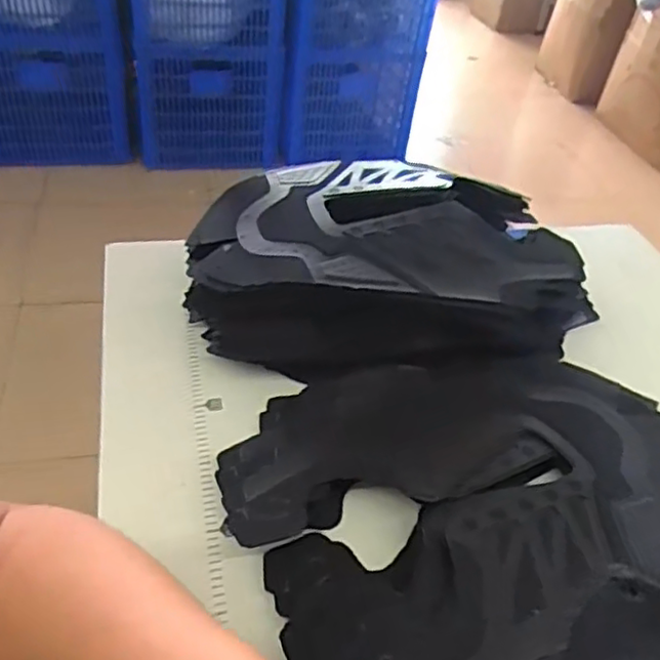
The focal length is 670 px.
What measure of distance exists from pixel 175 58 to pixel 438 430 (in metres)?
2.060

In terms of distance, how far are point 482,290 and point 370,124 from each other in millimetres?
2355

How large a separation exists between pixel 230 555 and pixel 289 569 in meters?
0.034

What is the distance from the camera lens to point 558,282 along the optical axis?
52.6 centimetres

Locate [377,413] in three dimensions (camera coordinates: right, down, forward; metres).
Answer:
(0.032, 0.055, 0.447)

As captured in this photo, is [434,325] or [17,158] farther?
[17,158]

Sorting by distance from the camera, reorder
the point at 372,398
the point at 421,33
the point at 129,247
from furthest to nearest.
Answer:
the point at 421,33
the point at 129,247
the point at 372,398

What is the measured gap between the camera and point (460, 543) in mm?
371

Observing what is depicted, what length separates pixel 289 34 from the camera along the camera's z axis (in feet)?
7.953

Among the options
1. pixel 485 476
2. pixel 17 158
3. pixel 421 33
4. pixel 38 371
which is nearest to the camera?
pixel 485 476

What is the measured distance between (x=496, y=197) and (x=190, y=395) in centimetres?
31.0

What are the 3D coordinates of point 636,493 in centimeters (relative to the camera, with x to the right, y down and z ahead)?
(19.2, 10.2, 42.1)

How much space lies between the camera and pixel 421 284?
1.563 ft

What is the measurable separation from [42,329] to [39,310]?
5.0 cm

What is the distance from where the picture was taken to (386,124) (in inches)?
107.89

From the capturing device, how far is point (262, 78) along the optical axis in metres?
2.385

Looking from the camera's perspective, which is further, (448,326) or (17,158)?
(17,158)

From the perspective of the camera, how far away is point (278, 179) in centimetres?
55.6

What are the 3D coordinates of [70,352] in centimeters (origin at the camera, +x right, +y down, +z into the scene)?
(-67.0, 5.7, 173.8)

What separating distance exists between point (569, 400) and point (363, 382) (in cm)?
15.2

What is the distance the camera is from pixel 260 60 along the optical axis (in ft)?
7.684

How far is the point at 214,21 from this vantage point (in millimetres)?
2214

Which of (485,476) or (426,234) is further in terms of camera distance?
(426,234)
